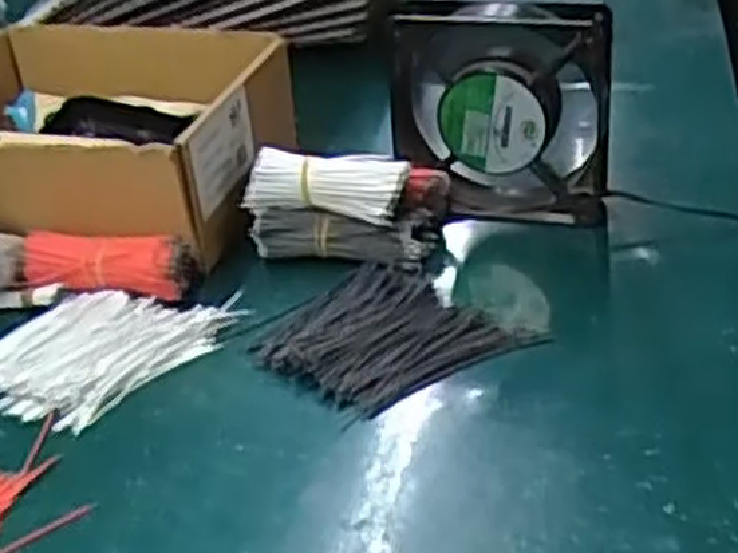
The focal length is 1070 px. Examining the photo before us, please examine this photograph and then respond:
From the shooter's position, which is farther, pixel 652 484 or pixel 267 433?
pixel 267 433

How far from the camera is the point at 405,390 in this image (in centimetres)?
49.1

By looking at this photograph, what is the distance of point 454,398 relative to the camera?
19.01 inches

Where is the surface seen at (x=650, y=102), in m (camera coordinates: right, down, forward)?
(0.198, -0.123, 0.748)

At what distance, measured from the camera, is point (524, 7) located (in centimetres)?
58.8

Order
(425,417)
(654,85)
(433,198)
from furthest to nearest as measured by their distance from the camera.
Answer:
(654,85) → (433,198) → (425,417)

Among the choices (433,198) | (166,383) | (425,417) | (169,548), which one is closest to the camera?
(169,548)

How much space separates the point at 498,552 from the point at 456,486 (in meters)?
0.037

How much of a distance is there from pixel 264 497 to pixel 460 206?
0.829 feet

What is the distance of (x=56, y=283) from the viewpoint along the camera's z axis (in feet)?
1.944

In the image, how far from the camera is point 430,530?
41.8 cm

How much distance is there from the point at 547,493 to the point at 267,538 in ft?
0.367

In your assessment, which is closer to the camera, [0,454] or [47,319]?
[0,454]

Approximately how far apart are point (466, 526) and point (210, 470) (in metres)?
0.115

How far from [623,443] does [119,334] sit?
256 mm

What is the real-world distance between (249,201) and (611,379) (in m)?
0.233

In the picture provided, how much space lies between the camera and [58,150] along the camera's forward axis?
59.1 centimetres

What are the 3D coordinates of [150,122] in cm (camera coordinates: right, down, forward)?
(-13.7, -9.7, 66.2)

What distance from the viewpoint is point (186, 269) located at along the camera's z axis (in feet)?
1.906

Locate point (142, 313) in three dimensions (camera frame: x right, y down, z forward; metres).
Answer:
(-0.120, 0.020, 0.564)

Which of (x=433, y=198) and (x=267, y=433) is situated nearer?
(x=267, y=433)

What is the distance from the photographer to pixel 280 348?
0.522 meters

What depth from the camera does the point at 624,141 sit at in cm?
67.7
